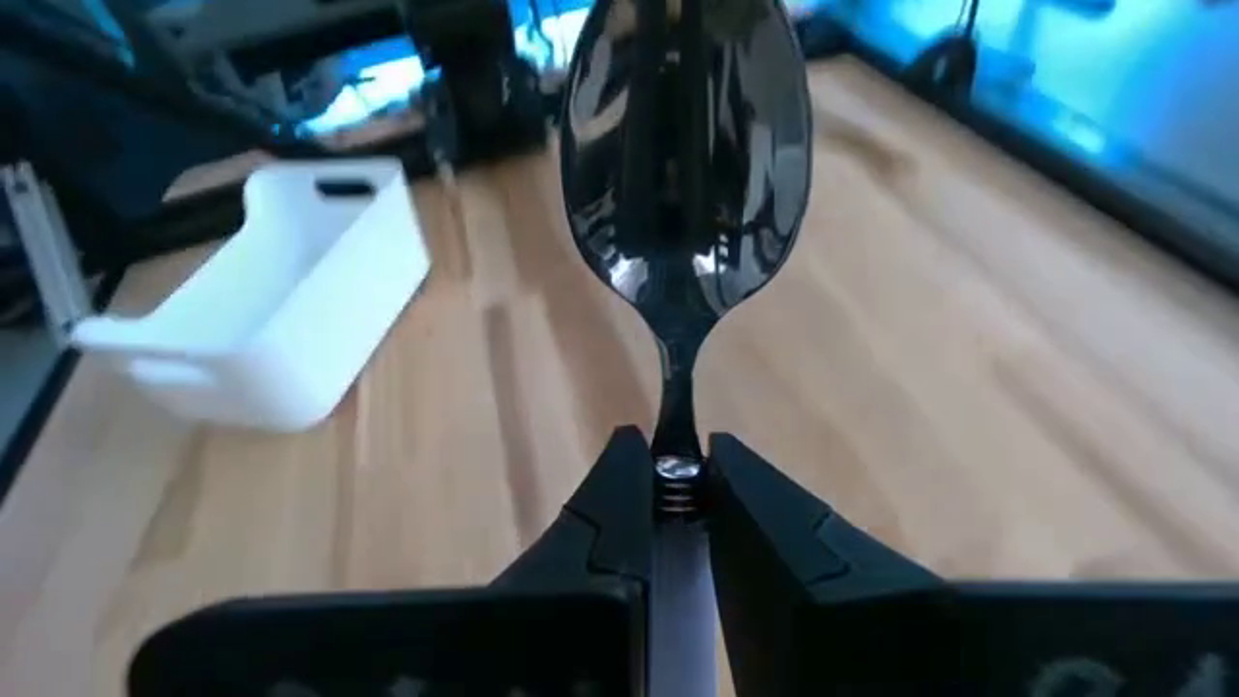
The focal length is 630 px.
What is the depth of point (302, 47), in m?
0.870
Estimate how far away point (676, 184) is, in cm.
10.1
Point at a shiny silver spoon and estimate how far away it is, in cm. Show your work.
Location: (686, 138)
Edge pixels: (575, 239), (794, 239)
Span in the image = 794 - 575 = 219 px
Real span: about 3.7 cm
Distance = focal length * real span / span in the image = 630 * 3.7 / 219 = 10.6 cm
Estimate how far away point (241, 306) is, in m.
0.458
